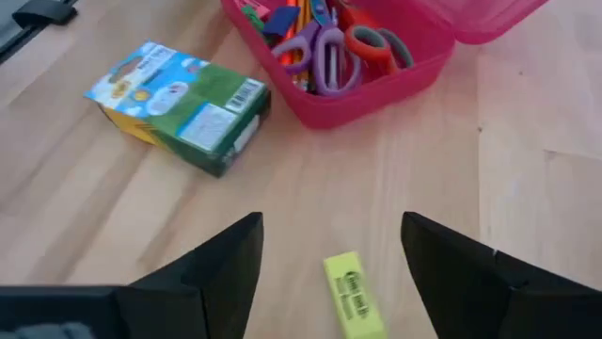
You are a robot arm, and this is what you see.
If you slide a card upward over the picture from the bottom, which of the small blue eraser at [283, 18] or the yellow eraser at [358, 314] disappears later?
Answer:
the small blue eraser
If both were identical tools, which would look larger to this wrist camera, the yellow eraser at [358, 314] or the small blue eraser at [283, 18]?
Answer:
the yellow eraser
For an observer way out past the yellow eraser at [358, 314] and the small blue eraser at [283, 18], facing the camera, which would be the foreground object, the yellow eraser at [358, 314] or the small blue eraser at [283, 18]?
Answer:
the small blue eraser
If the photo is trimmed a little at a time from the bottom, which of the yellow eraser at [358, 314] or the small blue eraser at [283, 18] gets cut off first?
Answer:
the yellow eraser
